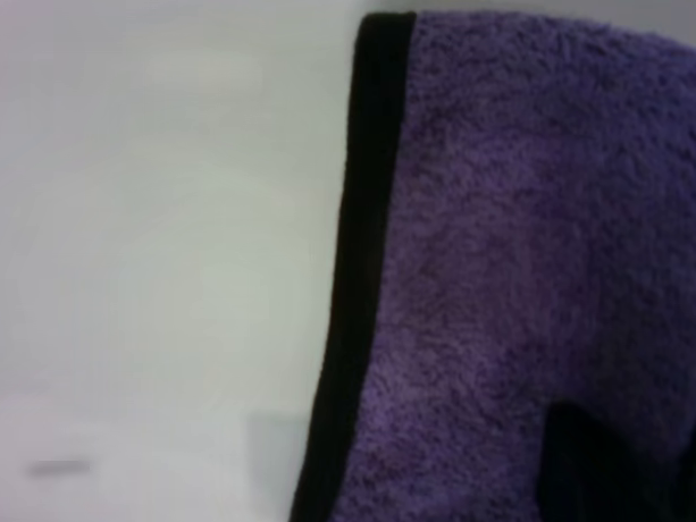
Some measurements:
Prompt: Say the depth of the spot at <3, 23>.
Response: Approx. 12.2cm.

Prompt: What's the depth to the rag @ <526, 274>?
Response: Approx. 12.2cm.

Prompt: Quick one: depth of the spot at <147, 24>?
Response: Approx. 12.1cm.

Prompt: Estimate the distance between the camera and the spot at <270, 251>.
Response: Approx. 12.9cm.

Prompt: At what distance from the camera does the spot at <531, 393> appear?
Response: Approx. 12.6cm.

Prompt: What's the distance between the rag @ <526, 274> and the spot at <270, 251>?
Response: Approx. 4.6cm.

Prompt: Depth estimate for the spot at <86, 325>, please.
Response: Approx. 13.5cm.

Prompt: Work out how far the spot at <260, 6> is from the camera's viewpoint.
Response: Approx. 11.9cm.

